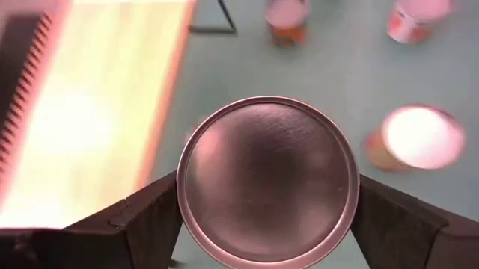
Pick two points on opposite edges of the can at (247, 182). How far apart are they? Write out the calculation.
Actual size ~ 6.7 cm
Edges: (177, 182), (359, 182)
Apparent size = 359 - 177 = 182 px
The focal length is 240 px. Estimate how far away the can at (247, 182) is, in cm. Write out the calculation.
Depth = focal length * actual size / apparent size = 240 * 6.7 / 182 = 8.8 cm
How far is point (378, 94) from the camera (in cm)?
35.6
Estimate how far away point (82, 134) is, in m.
0.287
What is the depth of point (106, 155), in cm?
27.3
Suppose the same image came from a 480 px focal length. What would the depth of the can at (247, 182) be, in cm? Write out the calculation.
Depth = focal length * actual size / apparent size = 480 * 6.7 / 182 = 17.7 cm
